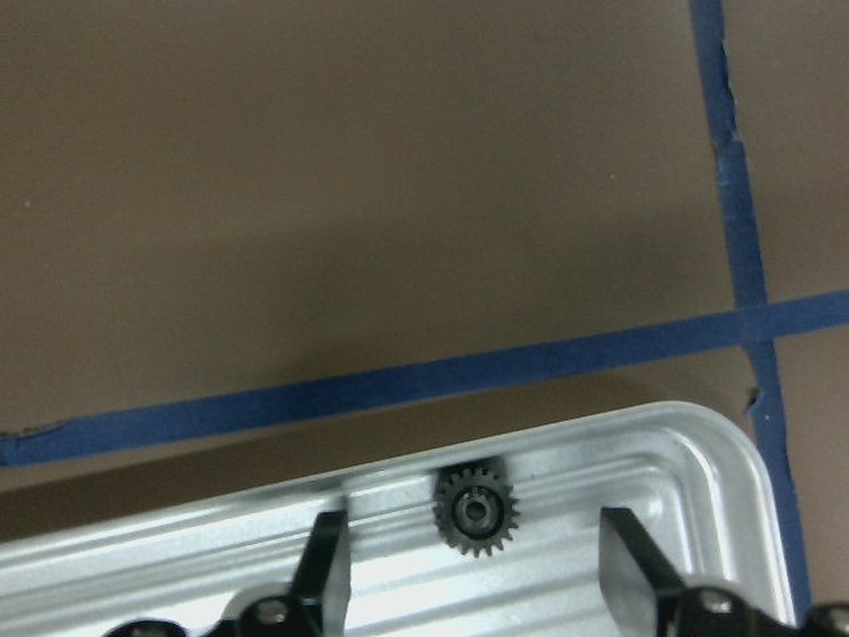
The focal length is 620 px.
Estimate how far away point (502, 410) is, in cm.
16.7
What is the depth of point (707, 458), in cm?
16.8
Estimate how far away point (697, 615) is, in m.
0.105
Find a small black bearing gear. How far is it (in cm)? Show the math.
Position in the image: (475, 511)
Edge pixels: (471, 467), (480, 551)
Apparent size = √((480 - 471)² + (551 - 467)²) = 84 px
Actual size ≈ 2.0 cm
Depth = focal length × actual size / apparent size = 620 × 2.0 / 84 = 14.8 cm
